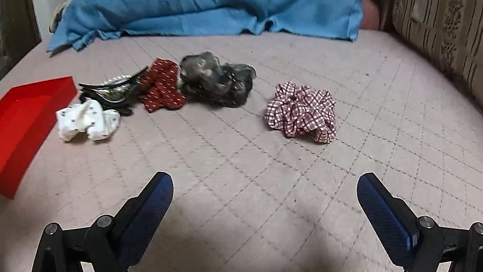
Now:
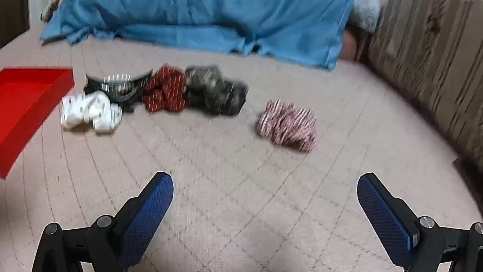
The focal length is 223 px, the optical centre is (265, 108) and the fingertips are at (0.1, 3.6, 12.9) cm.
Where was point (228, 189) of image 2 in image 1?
[228, 197]
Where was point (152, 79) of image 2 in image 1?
[147, 76]
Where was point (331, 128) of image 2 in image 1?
[355, 110]
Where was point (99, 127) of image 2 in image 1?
[93, 136]
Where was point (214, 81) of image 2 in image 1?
[209, 70]
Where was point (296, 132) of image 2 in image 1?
[310, 121]
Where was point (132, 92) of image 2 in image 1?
[127, 94]
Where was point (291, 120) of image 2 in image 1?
[303, 108]
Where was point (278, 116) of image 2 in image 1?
[288, 103]
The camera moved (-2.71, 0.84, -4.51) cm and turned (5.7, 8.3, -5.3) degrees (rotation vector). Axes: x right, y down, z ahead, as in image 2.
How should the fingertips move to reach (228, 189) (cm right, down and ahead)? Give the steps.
Same point in image 1: (228, 197)
Lens distortion: small
Without the rotation = (228, 197) rotated by (-5.7, -8.3, 5.3) degrees = (181, 222)
Shift in x = 181 - 228 = -47 px
Pixels from centre = 181 - 265 = -84 px
Depth = (focal length * move right - pixels from centre * move ahead) / shift = (223 * (-2.71) - (-84) * (-4.51)) / (-47) = (-604.33 - 378.84) / (-47) = -983.17 / (-47) = 20.9 cm
Right of the camera ~ -3.7 cm
Down from the camera ~ 8.0 cm
From the fingertips = (right, down, depth) - fingertips = (-3.7, 8.0, 20.9) - (0.1, 3.6, 12.9) = (-3.8, 4.4, 8.0) cm
Between the fingers? no
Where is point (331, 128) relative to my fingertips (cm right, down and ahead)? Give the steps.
Same point in image 1: (355, 110)
Lens distortion: too large to triangulate
Depth by eye ~ 32.8 cm
Right of the camera ~ 10.1 cm
Down from the camera ~ 2.9 cm
From the fingertips = (right, down, depth) - fingertips = (10.1, 2.9, 32.8) - (0.1, 3.6, 12.9) = (10.0, -0.7, 19.9) cm
Between the fingers? no
